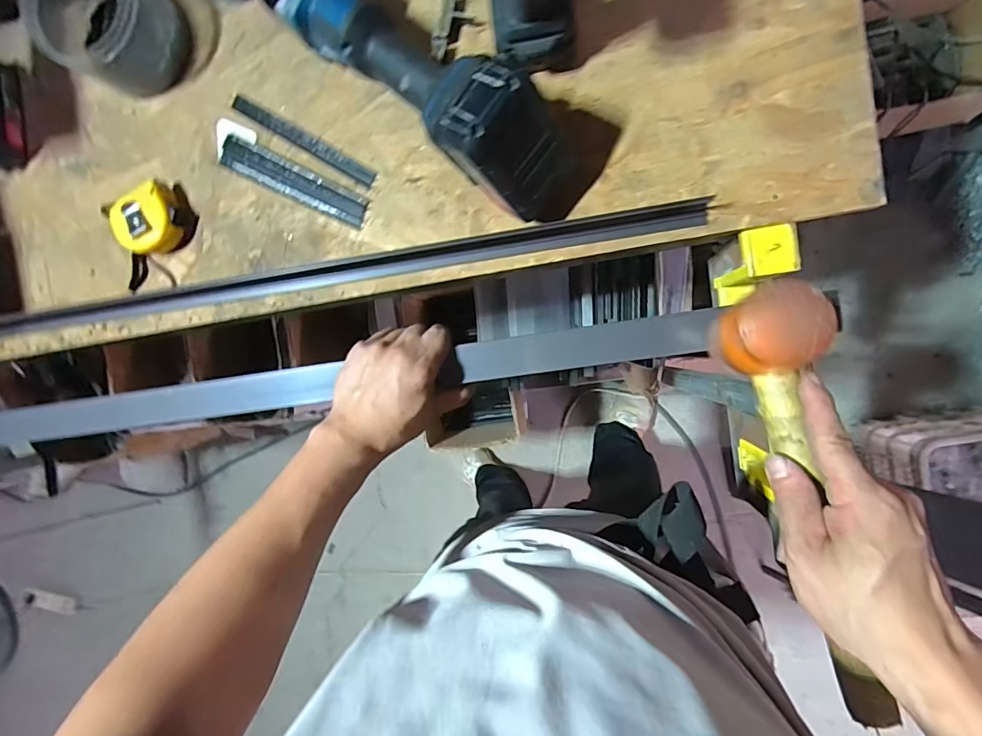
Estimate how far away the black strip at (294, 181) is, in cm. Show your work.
Edge pixels: (222, 147), (365, 214)
Physical size ≈ 16.2 cm
Size in pixels = sqrt((365 - 222)^2 + (214 - 147)^2) = 158 px
Focal length ≈ 470 px
Depth = focal length * physical size / size in pixels = 470 * 16.2 / 158 = 48.2 cm
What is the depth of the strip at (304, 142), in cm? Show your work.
Edge pixels: (233, 99), (374, 181)
Physical size ≈ 16.7 cm
Size in pixels = sqrt((374 - 233)^2 + (181 - 99)^2) = 163 px
Depth = focal length * physical size / size in pixels = 470 * 16.7 / 163 = 48.2 cm
